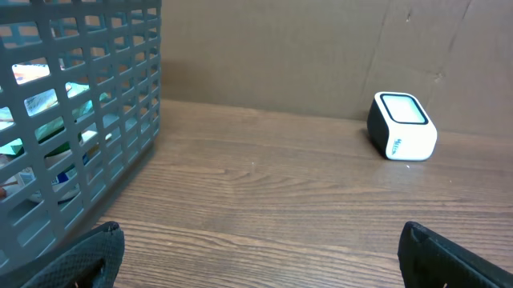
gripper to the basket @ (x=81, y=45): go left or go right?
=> left
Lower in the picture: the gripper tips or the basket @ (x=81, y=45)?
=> the gripper tips
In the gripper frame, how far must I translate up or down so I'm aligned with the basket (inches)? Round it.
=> up: 2
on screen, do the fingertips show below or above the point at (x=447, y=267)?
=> above
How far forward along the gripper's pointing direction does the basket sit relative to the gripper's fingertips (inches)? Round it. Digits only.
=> 6
